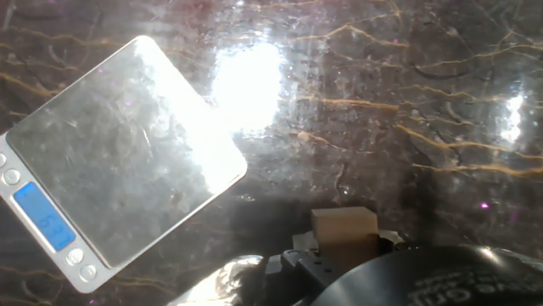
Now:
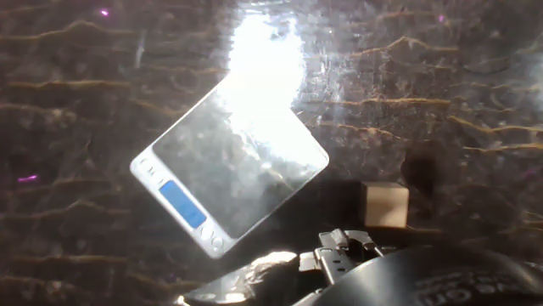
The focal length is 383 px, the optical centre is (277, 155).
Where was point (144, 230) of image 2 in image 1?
out of view
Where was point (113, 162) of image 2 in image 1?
out of view
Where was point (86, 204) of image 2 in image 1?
out of view
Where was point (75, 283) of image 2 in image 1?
out of view
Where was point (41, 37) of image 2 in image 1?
out of view
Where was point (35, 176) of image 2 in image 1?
out of view
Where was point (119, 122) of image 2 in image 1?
out of view
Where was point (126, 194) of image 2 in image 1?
out of view
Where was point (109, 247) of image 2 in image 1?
out of view
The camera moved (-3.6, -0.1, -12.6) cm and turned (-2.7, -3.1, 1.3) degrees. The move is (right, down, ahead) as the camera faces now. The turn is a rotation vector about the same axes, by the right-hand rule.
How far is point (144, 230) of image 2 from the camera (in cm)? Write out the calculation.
Match in image 1: out of view, so can't triangulate
Estimated depth ≈ 37.9 cm
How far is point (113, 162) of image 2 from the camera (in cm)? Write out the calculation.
Match in image 1: out of view, so can't triangulate
Estimated depth ≈ 37.2 cm
